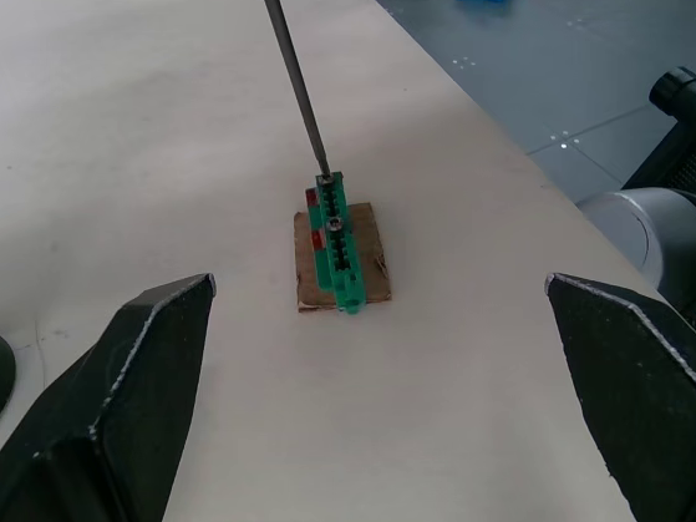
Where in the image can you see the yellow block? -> I'd need a view that shows the yellow block, and this one doesn't.
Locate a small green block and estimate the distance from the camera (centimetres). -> [339, 251], 14.4cm
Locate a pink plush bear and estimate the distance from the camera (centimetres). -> This photo doesn't show any pink plush bear.
